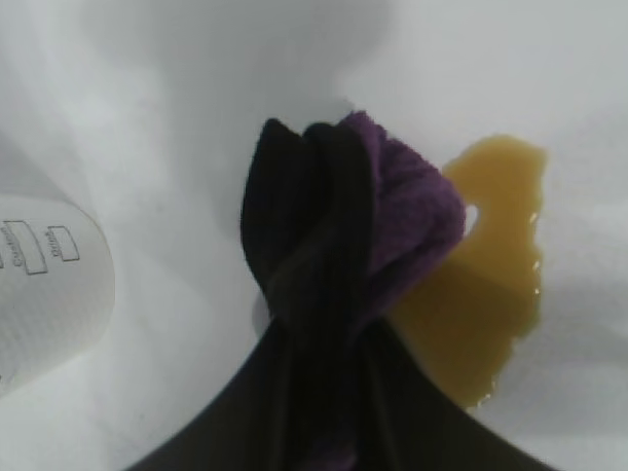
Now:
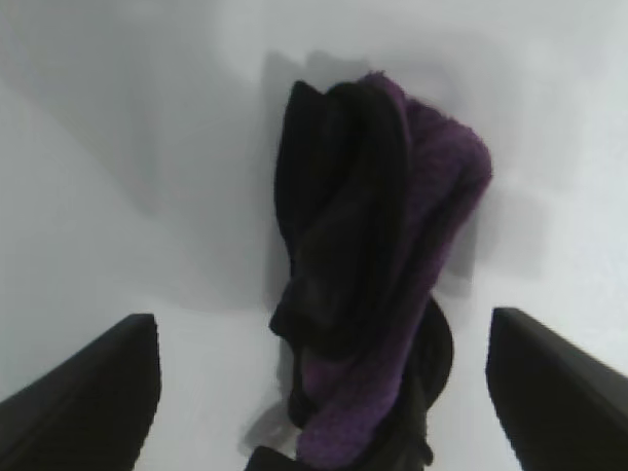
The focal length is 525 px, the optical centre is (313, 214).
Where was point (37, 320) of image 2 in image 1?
out of view
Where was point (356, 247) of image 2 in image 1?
moved
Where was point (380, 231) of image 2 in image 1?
moved
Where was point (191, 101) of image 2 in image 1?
out of view
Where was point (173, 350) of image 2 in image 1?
out of view
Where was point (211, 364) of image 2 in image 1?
out of view
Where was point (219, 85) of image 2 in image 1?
out of view
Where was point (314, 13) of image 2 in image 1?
out of view
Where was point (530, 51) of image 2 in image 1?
out of view
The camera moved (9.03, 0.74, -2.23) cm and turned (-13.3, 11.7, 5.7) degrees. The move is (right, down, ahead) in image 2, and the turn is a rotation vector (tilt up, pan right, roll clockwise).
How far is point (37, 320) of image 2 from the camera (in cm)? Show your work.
In image 1: out of view, so can't triangulate
Depth by eye ≈ 17.7 cm
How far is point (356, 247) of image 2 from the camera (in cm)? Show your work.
In image 1: it moved, so can't triangulate
Depth by eye ≈ 11.8 cm
